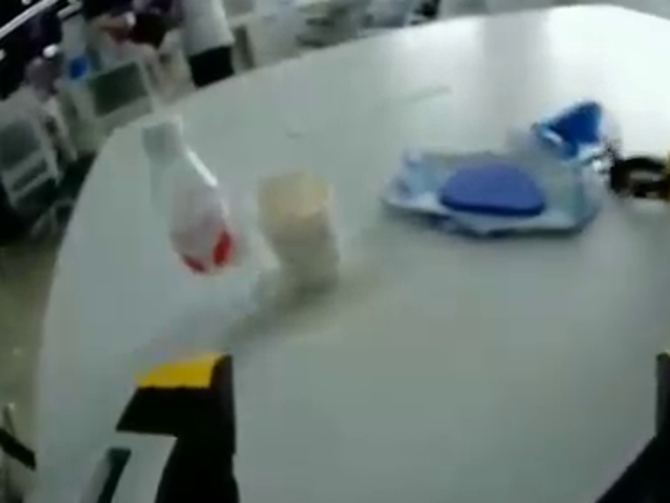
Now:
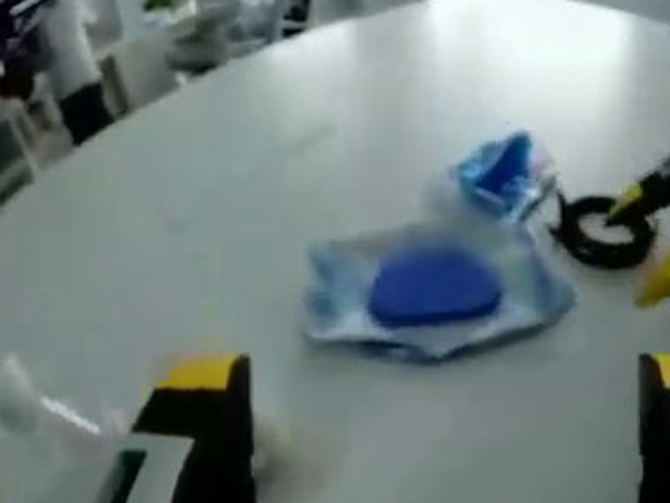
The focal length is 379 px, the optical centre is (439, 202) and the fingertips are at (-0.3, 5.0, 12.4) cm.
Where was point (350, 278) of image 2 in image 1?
[430, 173]
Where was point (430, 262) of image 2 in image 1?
[495, 173]
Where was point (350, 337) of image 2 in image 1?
[421, 209]
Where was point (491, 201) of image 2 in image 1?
[553, 141]
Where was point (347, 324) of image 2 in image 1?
[420, 200]
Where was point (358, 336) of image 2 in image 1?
[427, 209]
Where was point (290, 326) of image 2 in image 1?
[377, 200]
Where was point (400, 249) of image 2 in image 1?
[474, 162]
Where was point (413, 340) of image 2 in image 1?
[467, 219]
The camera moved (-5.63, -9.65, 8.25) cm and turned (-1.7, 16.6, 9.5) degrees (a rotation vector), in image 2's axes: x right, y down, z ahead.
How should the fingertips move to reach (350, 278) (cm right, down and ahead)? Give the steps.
In image 1: (430, 173)
Lens distortion: small
Corrected for the turn = (430, 173) rotated by (1.7, -16.6, -9.5) degrees = (310, 171)
Shift in y = 171 - 278 = -107 px
Pixels from centre = 171 - 202 = -31 px
Depth = (focal length * move down - pixels from centre * move ahead) / shift = (379 * (-9.65) - (-31) * 8.25) / (-107) = (-3657.35 - (-255.75)) / (-107) = -3401.6 / (-107) = 31.8 cm
Right of the camera ~ -7.7 cm
Down from the camera ~ 6.5 cm
From the fingertips = (right, down, depth) - fingertips = (-7.7, 6.5, 31.8) - (-0.3, 5.0, 12.4) = (-7.4, 1.5, 19.4) cm
If I closed now, would that point be between the fingertips? no
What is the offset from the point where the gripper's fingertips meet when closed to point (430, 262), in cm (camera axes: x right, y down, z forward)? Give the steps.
In image 1: (495, 173)
Lens distortion: small
Corrected for the turn = (495, 173) rotated by (1.7, -16.6, -9.5) degrees = (378, 162)
Shift in y = 162 - 262 = -100 px
Pixels from centre = 162 - 202 = -40 px
Depth = (focal length * move down - pixels from centre * move ahead) / shift = (379 * (-9.65) - (-40) * 8.25) / (-100) = (-3657.35 - (-330)) / (-100) = -3327.35 / (-100) = 33.3 cm
Right of the camera = (x - centre x) * depth / focal length = (430 - 439) * 33.3 / 379 = -0.8 cm
Down from the camera = (y - centre y) * depth / focal length = (262 - 202) * 33.3 / 379 = 5.3 cm
From the fingertips = (right, down, depth) - fingertips = (-0.8, 5.3, 33.3) - (-0.3, 5.0, 12.4) = (-0.5, 0.3, 20.9) cm
If I closed now, would that point be between the fingertips? no
